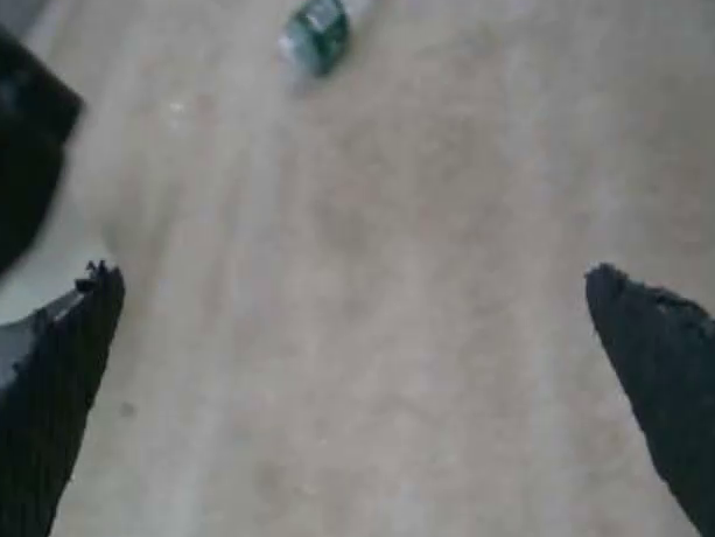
farther of pixel x=503, y=358 and pixel x=618, y=78 - Pixel x=618, y=78.
lens-to-pixel x=233, y=423 distance - 51 cm.
sensor-to-pixel x=351, y=279 distance - 54 cm.
pixel x=51, y=339 z distance from camera - 9 cm.
greater camera distance (pixel x=93, y=128, pixel x=532, y=362) - Pixel x=93, y=128.
measured distance pixel x=532, y=362 to pixel x=618, y=78 - 24 cm.
